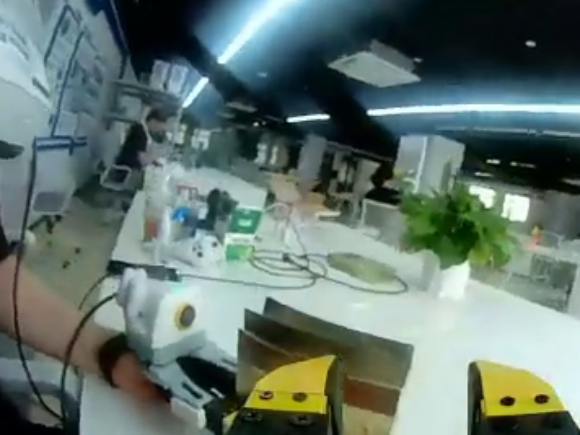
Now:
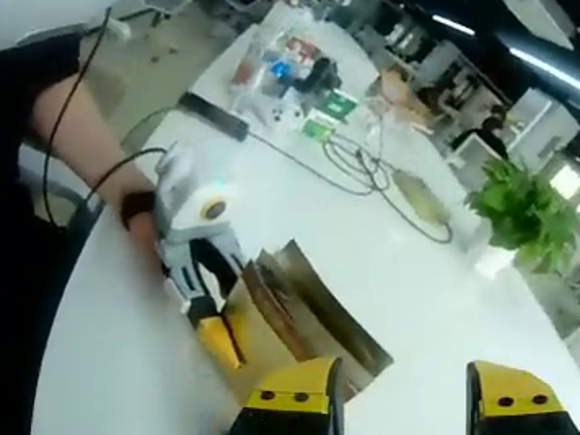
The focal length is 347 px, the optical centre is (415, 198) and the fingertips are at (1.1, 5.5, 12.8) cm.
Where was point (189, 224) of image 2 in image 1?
[169, 338]
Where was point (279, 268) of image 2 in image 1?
[267, 322]
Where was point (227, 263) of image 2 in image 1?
[221, 368]
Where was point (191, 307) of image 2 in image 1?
[206, 413]
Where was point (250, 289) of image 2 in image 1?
[250, 359]
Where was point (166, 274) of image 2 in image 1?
[169, 396]
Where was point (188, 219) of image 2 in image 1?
[165, 332]
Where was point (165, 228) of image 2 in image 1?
[148, 355]
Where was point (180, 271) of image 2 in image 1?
[180, 387]
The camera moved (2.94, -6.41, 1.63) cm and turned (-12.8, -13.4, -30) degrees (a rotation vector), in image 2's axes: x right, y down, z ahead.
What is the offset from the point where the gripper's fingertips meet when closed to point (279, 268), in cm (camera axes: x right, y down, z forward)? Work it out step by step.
In image 1: (267, 322)
Lens distortion: noticeable, but triangulation still works here
Corrected for the turn = (267, 322) rotated by (12.8, 13.4, 30) degrees = (337, 176)
Disparity in y = 176 - 268 = -92 px
Pixels from centre = 176 - 198 = -22 px
Depth = (focal length * move down - pixels from centre * move ahead) / disparity = (347 * (-6.41) - (-22) * 1.63) / (-92) = (-2224.27 - (-35.86)) / (-92) = -2188.41 / (-92) = 23.8 cm
Right of the camera ~ -10.0 cm
Down from the camera ~ 5.1 cm
From the fingertips = (right, down, depth) - fingertips = (-10.0, 5.1, 23.8) - (1.1, 5.5, 12.8) = (-11.1, -0.4, 11.0) cm
Between the fingers? no
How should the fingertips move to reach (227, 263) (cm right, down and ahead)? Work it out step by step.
In image 1: (221, 368)
Lens distortion: noticeable, but triangulation still works here
Corrected for the turn = (221, 368) rotated by (12.8, 13.4, 30) degrees = (290, 190)
Disparity in y = 190 - 263 = -73 px
Pixels from centre = 190 - 198 = -8 px
Depth = (focal length * move down - pixels from centre * move ahead) / disparity = (347 * (-6.41) - (-8) * 1.63) / (-73) = (-2224.27 - (-13.04)) / (-73) = -2211.23 / (-73) = 30.3 cm
Right of the camera ~ -18.7 cm
Down from the camera ~ 6.4 cm
From the fingertips = (right, down, depth) - fingertips = (-18.7, 6.4, 30.3) - (1.1, 5.5, 12.8) = (-19.8, 0.9, 17.5) cm
Between the fingers? no
